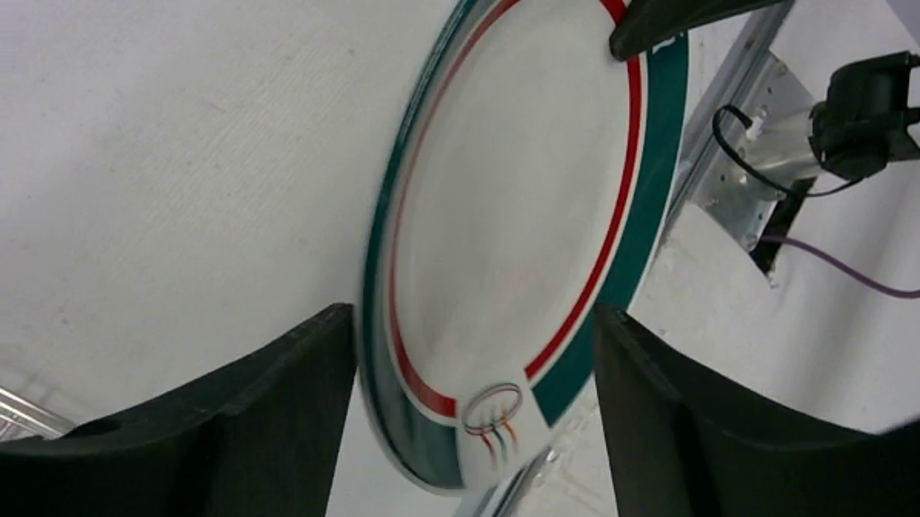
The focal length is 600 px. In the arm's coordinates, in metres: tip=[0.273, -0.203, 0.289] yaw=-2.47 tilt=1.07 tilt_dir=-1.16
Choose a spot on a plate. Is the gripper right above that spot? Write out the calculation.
Plate: pixel (528, 180)
Spot straight below the gripper: (422, 318)
Error right in the picture ~ 0.050 m
Error up in the picture ~ 0.053 m
Picture right, in the arm's axes = (cos(yaw), sin(yaw)) = (cos(-2.47), sin(-2.47)) = (-0.783, -0.622)
Picture up, in the arm's axes = (-sin(yaw), cos(yaw)) = (0.622, -0.783)
Move = error right * picture right + error up * picture up = 0.050 * (-0.783, -0.622) + 0.053 * (0.622, -0.783) = (-0.006, -0.073) m
New position = tip + move = (0.273, -0.203) + (-0.006, -0.073) = (0.267, -0.276) m
Distance to move = sqrt((-0.006)**2 + (-0.073)**2) = 0.073 m
Lined up (within 0.02 m)? 0.073 >= 0.02, so no
